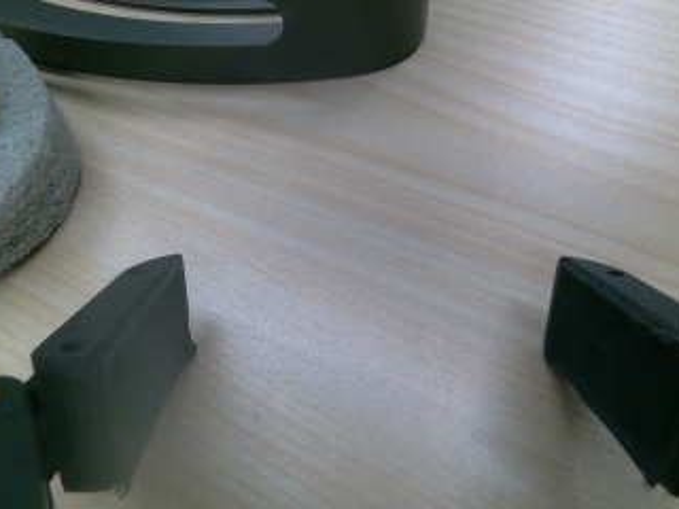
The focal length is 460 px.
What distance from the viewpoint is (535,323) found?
10.6 cm

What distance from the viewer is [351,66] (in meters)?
0.14

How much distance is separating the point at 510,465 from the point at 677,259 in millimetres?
69

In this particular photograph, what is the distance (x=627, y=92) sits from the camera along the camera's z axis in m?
0.14

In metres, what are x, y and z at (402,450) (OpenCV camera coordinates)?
(0.013, 0.039, 0.093)

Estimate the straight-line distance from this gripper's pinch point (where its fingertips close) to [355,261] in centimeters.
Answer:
0.5

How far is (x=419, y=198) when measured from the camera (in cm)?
12.3

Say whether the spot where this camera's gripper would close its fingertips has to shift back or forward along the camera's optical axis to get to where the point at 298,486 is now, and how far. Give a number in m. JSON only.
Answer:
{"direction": "back", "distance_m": 0.023}

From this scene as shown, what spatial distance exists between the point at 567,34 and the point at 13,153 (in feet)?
0.55

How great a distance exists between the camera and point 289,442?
93mm

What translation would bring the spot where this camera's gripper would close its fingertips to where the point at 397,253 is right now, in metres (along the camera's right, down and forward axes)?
(0.009, -0.007, 0.002)

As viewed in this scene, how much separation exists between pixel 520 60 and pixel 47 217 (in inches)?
5.76

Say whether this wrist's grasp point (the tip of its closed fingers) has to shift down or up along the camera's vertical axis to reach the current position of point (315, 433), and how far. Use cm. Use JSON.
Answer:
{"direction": "down", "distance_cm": 3.0}

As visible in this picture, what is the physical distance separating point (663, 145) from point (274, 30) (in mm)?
115

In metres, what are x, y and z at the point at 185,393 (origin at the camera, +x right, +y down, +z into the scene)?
(-0.033, 0.030, 0.097)

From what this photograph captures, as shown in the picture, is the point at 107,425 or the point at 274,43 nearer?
the point at 107,425

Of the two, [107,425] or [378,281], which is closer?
[107,425]

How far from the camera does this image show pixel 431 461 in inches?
3.61

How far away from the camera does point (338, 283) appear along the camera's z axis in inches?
4.33

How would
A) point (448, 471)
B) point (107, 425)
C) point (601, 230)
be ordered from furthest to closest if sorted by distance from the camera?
point (601, 230) → point (448, 471) → point (107, 425)

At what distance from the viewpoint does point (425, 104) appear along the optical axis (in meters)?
0.14

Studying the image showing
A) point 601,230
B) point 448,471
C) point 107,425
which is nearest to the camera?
point 107,425

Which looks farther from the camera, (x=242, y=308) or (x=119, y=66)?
(x=119, y=66)

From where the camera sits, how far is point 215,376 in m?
0.10

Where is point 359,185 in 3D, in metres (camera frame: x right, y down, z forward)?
(0.005, -0.018, 0.124)

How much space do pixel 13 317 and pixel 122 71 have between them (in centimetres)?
7.9

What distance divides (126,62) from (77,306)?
0.08 metres
